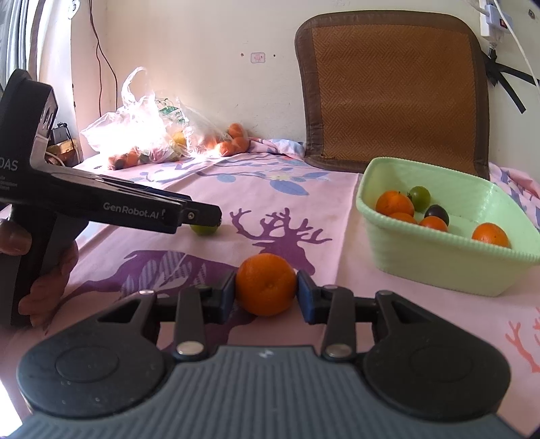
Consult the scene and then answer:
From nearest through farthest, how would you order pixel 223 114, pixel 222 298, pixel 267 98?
pixel 222 298 → pixel 267 98 → pixel 223 114

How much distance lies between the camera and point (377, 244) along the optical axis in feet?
0.526

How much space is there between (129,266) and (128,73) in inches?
27.45

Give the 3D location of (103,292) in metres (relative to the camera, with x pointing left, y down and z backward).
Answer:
(0.123, 0.058, -0.159)

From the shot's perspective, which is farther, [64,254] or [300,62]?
[300,62]

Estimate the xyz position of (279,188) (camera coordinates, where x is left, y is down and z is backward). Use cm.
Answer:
(-2.0, -3.5, -31.8)

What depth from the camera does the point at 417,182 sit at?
0.817ft

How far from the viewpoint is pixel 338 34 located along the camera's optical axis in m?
0.362

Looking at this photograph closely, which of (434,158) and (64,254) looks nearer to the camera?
(64,254)

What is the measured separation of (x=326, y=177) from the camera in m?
0.355

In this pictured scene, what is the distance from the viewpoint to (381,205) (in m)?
0.207

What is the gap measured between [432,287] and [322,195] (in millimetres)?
172

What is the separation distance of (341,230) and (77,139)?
0.805m

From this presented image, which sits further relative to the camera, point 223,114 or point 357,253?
point 223,114

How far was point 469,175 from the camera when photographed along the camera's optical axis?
0.214m

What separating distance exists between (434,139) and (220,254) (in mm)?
426

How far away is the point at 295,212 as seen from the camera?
258 millimetres

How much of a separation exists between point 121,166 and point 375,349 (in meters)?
0.524

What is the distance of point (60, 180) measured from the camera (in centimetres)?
10.6

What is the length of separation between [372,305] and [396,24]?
18.86 inches

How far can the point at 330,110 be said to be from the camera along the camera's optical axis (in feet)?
1.451

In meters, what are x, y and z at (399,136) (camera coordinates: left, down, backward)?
(-0.252, -0.149, -0.401)

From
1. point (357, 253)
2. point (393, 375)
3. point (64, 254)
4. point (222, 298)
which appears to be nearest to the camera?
point (393, 375)
